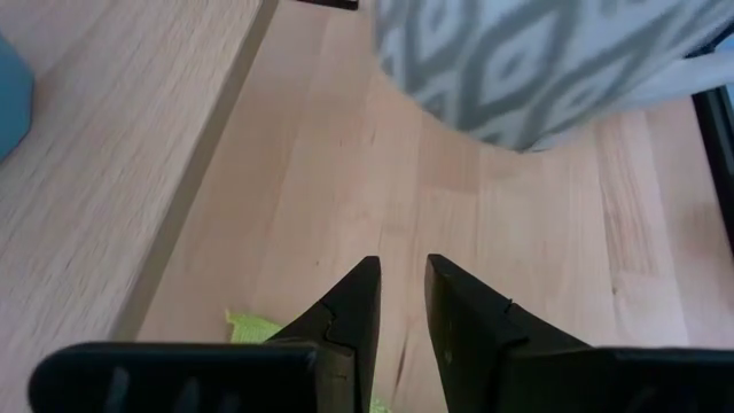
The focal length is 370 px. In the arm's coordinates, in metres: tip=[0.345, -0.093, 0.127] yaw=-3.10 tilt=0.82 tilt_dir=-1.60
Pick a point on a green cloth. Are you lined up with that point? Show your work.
Green cloth: pixel (254, 328)
Spot straight below the gripper: (372, 338)
Error right in the image ≈ -0.072 m
Error up in the image ≈ 0.005 m
Image right, in the arm's axes = (cos(yaw), sin(yaw)) = (cos(-3.10), sin(-3.10)) = (-0.999, -0.042)
Image up, in the arm's axes = (-sin(yaw), cos(yaw)) = (0.042, -0.999)
Move = error right * image right + error up * image up = -0.072 * (-0.999, -0.042) + 0.005 * (0.042, -0.999) = (0.072, -0.002) m
Goal = tip + move = (0.345, -0.093) + (0.072, -0.002) = (0.417, -0.095) m
Length of the move = sqrt(0.072^2 + (-0.002)^2) = 0.072 m
Lined up (within 0.02 m)? 0.072 >= 0.02, so no
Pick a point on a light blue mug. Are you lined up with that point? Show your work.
Light blue mug: pixel (14, 119)
Spot straight below the gripper: (372, 338)
Error right in the image ≈ -0.111 m
Error up in the image ≈ 0.037 m
Image right, in the arm's axes = (cos(yaw), sin(yaw)) = (cos(-3.10), sin(-3.10)) = (-0.999, -0.042)
Image up, in the arm's axes = (-sin(yaw), cos(yaw)) = (0.042, -0.999)
Move = error right * image right + error up * image up = -0.111 * (-0.999, -0.042) + 0.037 * (0.042, -0.999) = (0.112, -0.032) m
Goal = tip + move = (0.345, -0.093) + (0.112, -0.032) = (0.457, -0.125) m
Length of the move = sqrt(0.112^2 + (-0.032)^2) = 0.116 m
Lined up (within 0.02 m)? 0.116 >= 0.02, so no
